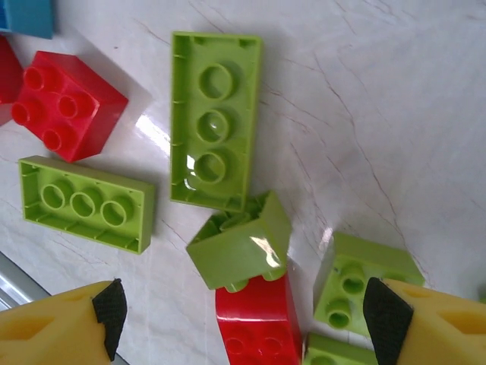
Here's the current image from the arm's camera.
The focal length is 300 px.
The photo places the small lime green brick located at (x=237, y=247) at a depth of 103 mm.
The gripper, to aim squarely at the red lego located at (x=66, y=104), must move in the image up.
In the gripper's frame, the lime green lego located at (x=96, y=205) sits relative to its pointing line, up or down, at 4 mm up.
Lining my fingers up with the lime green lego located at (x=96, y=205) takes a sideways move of 67 mm left.
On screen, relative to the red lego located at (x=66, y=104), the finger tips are lower.
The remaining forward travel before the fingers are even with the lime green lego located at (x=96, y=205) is 49 mm.
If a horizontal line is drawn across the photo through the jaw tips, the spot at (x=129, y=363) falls below it.
